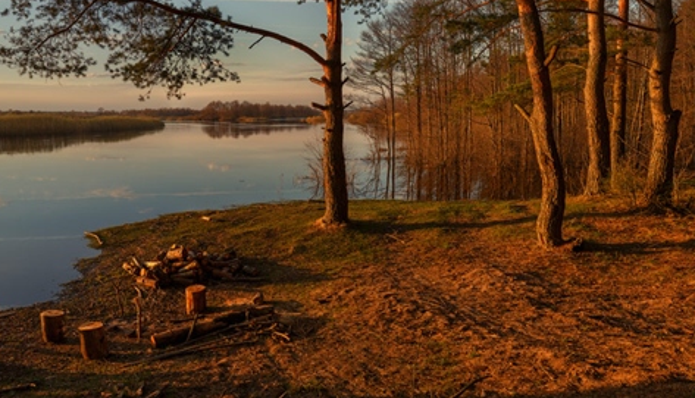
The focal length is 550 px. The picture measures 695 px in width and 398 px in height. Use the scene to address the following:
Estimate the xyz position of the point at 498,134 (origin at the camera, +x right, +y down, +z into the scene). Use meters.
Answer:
(6.02, -2.83, 25.02)

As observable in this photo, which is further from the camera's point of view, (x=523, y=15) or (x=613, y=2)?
(x=613, y=2)

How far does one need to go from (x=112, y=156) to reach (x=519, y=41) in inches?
939

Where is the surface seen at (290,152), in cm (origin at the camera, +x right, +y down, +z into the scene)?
(-399, -313, 3596)

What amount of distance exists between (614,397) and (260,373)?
2628 mm

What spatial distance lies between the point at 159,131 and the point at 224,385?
68754mm

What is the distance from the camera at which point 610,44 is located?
12.2 metres

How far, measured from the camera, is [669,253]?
7.97 m

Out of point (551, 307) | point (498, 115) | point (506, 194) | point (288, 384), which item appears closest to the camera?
point (288, 384)

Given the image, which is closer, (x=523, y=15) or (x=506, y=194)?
(x=523, y=15)

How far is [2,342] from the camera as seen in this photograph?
5848mm

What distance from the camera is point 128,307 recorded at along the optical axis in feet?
24.3

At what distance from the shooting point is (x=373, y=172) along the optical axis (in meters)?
26.3

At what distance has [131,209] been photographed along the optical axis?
16080 mm

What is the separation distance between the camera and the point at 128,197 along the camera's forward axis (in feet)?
59.2

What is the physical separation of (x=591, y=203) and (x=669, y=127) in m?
1.86

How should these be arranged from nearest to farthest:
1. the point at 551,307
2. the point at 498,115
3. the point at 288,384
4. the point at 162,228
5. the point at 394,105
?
1. the point at 288,384
2. the point at 551,307
3. the point at 162,228
4. the point at 498,115
5. the point at 394,105

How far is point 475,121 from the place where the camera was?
26651mm

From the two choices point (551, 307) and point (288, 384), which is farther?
point (551, 307)

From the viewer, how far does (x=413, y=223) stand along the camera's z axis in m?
10.5

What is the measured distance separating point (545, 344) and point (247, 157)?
28.1 metres

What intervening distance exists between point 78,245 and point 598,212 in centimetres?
1007

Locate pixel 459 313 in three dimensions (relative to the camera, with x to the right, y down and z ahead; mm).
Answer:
(1099, 1204, 6423)
